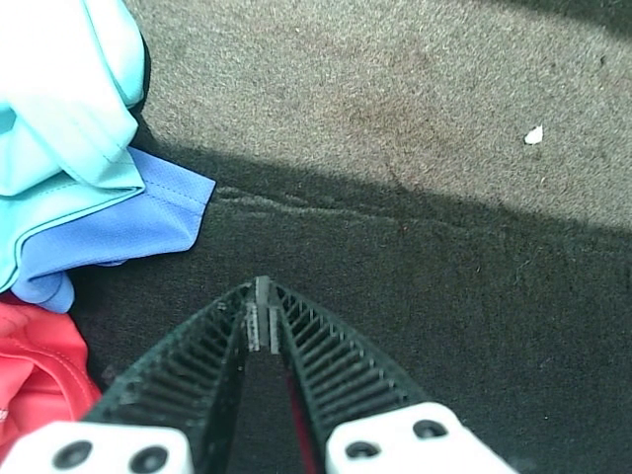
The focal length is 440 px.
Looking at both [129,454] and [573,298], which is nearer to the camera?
[129,454]

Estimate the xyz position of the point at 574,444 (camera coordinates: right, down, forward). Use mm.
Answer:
(156, 126, 268)

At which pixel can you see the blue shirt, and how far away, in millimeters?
(118, 222), 217 millimeters

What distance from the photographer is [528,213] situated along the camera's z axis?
9.23 inches

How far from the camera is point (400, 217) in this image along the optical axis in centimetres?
23.7

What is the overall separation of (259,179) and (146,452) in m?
0.174

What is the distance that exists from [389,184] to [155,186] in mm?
119

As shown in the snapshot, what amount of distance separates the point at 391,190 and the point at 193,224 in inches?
4.12

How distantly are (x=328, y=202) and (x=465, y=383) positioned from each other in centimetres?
13.4

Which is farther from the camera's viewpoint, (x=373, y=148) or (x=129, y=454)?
(x=373, y=148)

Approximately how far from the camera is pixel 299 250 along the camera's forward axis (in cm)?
24.1

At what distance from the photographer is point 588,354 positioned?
25.3 centimetres

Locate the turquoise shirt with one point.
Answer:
[59,88]

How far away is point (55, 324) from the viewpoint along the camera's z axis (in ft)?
0.764

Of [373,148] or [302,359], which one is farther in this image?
[373,148]

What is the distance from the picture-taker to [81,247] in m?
0.210

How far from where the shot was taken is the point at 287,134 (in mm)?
227

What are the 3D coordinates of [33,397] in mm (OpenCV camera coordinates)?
(-136, 78, 216)

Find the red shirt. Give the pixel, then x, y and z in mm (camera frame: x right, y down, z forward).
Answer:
(35, 380), at (-135, 70, 216)

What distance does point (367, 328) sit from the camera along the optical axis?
25.3cm
